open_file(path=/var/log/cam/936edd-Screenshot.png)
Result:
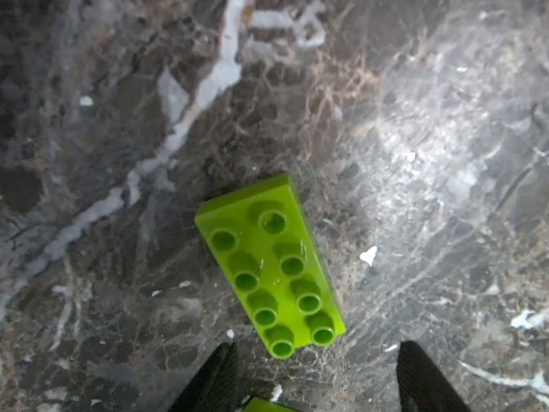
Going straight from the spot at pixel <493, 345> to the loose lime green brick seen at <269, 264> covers 11 centimetres.
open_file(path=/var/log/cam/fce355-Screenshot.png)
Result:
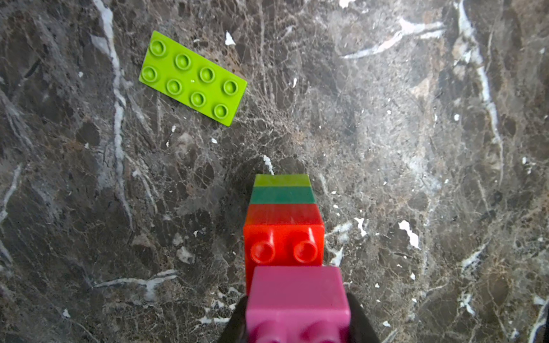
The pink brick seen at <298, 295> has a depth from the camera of 8 centimetres.
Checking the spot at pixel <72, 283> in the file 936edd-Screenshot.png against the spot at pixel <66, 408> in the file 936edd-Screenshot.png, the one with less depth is the spot at pixel <72, 283> in the file 936edd-Screenshot.png.
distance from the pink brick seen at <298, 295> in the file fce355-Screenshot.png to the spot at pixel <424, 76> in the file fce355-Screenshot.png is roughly 17 centimetres
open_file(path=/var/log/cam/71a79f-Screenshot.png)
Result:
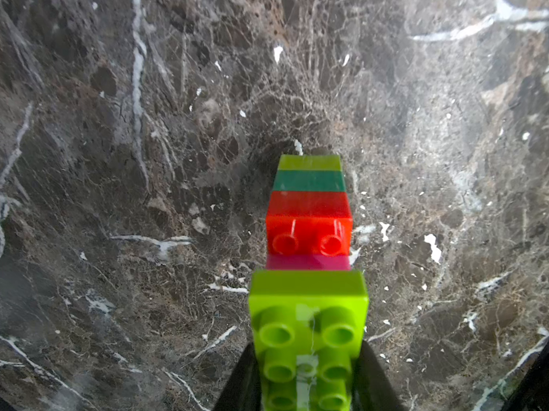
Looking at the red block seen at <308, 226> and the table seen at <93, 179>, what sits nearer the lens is the red block.
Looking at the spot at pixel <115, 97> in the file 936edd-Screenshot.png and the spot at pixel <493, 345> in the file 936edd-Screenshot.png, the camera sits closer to the spot at pixel <115, 97> in the file 936edd-Screenshot.png.
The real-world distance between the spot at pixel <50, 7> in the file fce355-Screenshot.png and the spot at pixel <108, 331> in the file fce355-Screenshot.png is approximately 25 centimetres.
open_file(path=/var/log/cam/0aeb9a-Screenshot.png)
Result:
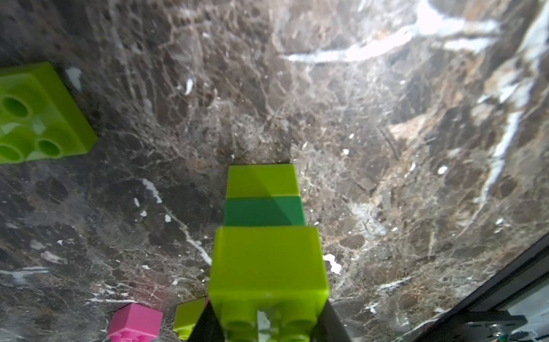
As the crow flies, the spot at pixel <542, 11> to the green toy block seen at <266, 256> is 11 centimetres.
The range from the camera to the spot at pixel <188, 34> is 8 centimetres.
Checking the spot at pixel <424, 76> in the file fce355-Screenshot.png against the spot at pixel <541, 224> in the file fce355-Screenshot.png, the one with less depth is the spot at pixel <424, 76> in the file fce355-Screenshot.png.
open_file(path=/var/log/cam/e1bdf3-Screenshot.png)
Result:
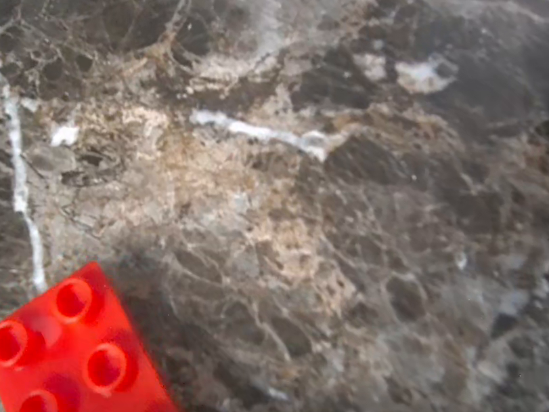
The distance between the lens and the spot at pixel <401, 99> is 15 centimetres.
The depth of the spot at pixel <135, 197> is 13 centimetres.
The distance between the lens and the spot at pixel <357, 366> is 11 centimetres.
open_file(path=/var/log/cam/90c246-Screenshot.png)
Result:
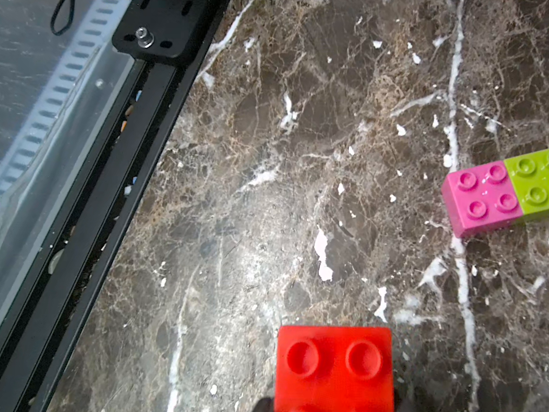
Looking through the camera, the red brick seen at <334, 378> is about 8 centimetres away.
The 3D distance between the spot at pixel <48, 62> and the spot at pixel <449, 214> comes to 34 centimetres.
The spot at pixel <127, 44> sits 29 centimetres from the camera.
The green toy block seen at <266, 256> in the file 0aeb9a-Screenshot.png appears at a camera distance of 7 centimetres.
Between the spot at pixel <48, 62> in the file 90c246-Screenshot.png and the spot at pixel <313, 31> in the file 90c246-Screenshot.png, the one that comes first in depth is the spot at pixel <313, 31> in the file 90c246-Screenshot.png.
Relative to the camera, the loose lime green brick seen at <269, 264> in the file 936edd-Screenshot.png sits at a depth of 10 centimetres.
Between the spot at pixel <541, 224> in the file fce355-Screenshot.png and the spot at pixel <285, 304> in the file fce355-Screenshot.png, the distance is 27 centimetres.
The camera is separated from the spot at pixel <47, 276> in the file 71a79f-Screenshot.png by 28 centimetres.
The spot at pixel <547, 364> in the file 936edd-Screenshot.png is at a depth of 14 centimetres.
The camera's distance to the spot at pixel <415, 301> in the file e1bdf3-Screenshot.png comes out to 12 centimetres.
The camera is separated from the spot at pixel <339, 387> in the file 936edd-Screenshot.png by 15 centimetres.
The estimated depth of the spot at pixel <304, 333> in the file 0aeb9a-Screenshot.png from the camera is 8 centimetres.
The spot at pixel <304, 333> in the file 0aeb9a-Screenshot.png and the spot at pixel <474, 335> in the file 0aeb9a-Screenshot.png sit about 36 centimetres from each other.
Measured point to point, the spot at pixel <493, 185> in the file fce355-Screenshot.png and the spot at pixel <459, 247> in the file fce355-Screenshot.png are 6 centimetres apart.
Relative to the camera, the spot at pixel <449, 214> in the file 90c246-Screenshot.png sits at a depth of 18 centimetres.
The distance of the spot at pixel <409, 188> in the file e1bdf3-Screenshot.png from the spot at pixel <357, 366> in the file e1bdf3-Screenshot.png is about 5 centimetres.
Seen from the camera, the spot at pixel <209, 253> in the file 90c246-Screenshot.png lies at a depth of 22 centimetres.
